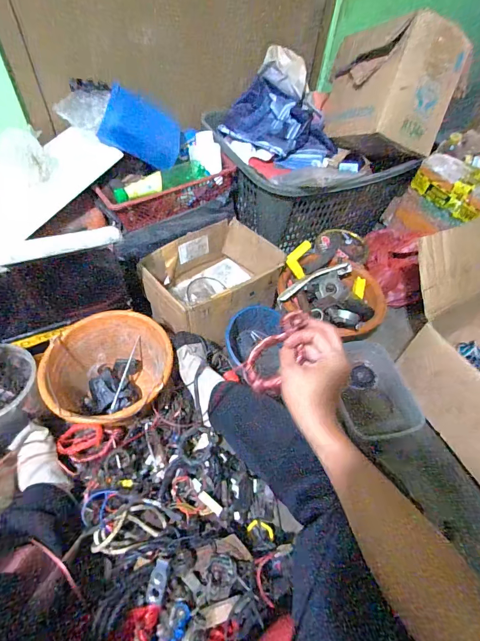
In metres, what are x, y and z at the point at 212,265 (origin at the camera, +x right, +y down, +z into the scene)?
(-0.078, -0.156, 1.005)

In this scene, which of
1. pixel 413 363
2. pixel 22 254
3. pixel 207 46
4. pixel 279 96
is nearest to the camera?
pixel 22 254

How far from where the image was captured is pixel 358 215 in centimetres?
105.5

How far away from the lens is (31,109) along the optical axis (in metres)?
0.797

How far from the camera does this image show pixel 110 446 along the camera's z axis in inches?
27.57

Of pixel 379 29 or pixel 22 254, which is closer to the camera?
pixel 22 254

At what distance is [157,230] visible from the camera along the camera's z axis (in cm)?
88.2

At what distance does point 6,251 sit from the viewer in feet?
1.863

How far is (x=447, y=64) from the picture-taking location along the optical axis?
840mm

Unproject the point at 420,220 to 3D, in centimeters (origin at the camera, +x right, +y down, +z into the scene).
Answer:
(52.7, -29.1, 102.8)

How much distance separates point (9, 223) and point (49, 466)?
48.6cm

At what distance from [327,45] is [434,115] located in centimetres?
44.2

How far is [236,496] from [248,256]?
0.578 m

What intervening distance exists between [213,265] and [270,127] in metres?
0.436

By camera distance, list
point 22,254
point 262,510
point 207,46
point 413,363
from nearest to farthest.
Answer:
point 22,254 → point 262,510 → point 413,363 → point 207,46

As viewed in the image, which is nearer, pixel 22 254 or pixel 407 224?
pixel 22 254

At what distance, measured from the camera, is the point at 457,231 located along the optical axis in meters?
0.734

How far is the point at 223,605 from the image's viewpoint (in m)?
0.574

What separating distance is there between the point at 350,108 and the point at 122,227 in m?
0.683

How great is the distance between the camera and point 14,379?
712 millimetres

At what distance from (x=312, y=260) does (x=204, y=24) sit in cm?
64.6

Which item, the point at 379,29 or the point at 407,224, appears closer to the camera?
the point at 379,29

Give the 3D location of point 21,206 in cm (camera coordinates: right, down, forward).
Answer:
(-44.2, -22.9, 71.3)
